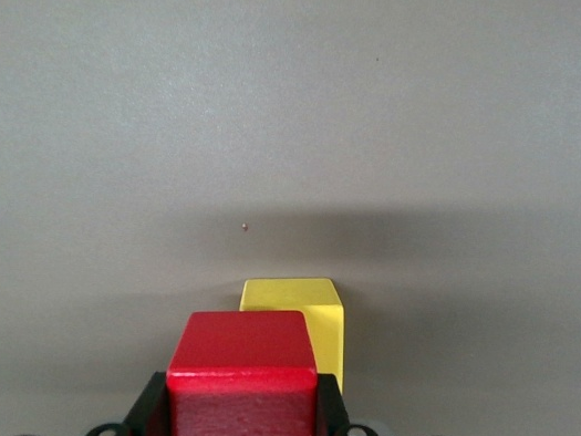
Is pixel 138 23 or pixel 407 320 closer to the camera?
pixel 138 23

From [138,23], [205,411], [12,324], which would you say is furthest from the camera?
[12,324]

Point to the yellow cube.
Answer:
(302, 309)

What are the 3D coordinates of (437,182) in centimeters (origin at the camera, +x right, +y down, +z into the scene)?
(8.2, -2.0, 24.3)

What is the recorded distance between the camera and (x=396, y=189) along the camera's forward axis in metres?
0.243

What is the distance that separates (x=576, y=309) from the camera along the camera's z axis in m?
0.259

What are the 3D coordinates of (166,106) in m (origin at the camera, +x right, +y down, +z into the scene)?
(-0.067, -0.060, 0.230)

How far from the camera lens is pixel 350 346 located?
25.5cm

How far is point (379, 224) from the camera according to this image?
245 millimetres

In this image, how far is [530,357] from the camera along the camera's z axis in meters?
0.262

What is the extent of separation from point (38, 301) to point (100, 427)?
0.532 ft

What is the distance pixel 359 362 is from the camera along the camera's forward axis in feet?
0.843

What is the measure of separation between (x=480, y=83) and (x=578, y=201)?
88 mm

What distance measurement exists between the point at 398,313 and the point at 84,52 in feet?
0.745

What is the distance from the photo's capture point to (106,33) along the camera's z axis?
22.3 cm

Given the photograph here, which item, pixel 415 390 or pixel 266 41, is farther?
pixel 415 390

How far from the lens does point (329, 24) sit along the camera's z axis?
0.228 m

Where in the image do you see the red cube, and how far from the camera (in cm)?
[241,362], 14.8 cm

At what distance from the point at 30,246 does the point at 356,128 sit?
0.196m
